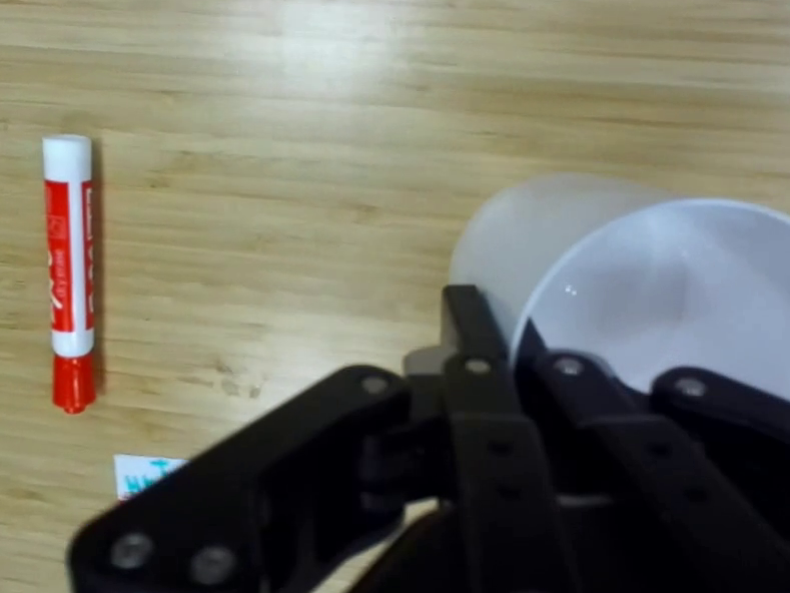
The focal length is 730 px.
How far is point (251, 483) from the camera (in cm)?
9.6
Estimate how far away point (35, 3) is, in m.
0.296
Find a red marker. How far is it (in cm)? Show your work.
Position in the image: (65, 149)
Endpoints: (67, 135), (71, 413)
Span in the image = sqrt((71 - 67)**2 + (413 - 135)**2) = 278 px
True span ~ 12.3 cm
Depth = focal length * true span / span in the image = 730 * 12.3 / 278 = 32.3 cm
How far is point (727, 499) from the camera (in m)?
0.088
